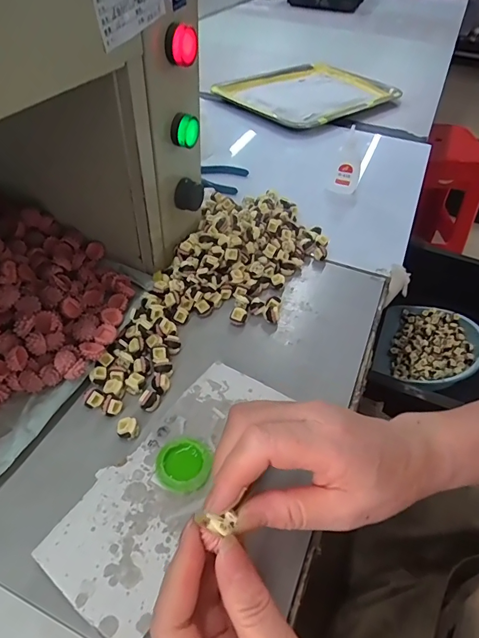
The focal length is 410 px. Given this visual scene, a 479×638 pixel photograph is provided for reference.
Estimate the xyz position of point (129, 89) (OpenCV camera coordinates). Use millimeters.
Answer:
(-81, -170, 306)

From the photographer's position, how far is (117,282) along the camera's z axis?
0.40 m

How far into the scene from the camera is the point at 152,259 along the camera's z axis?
419 millimetres

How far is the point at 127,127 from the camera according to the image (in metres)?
0.33

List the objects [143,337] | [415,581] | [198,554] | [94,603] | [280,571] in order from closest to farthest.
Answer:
[198,554] → [94,603] → [280,571] → [143,337] → [415,581]

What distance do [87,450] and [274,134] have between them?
2.013 ft

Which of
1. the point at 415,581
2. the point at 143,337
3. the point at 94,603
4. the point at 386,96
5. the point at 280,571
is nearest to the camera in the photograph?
the point at 94,603

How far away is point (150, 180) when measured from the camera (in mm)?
365

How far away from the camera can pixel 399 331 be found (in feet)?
2.74

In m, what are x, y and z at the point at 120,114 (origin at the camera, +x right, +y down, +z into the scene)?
(-0.092, -0.159, 0.322)

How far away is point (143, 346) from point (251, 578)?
22.1cm

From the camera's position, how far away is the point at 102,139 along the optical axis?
0.35m

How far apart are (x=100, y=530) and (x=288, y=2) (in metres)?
1.80

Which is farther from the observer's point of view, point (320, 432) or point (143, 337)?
point (143, 337)

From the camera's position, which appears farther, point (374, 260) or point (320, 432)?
point (374, 260)

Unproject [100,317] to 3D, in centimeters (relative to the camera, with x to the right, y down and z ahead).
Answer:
(-12.4, -0.2, 37.0)

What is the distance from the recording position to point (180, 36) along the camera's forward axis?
1.043 feet

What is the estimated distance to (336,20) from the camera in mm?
1470

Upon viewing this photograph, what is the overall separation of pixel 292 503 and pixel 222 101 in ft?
2.44

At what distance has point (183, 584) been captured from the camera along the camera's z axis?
7.64 inches

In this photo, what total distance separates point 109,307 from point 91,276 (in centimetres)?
4.9

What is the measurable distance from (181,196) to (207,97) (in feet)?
1.53

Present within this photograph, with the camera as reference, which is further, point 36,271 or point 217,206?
point 217,206
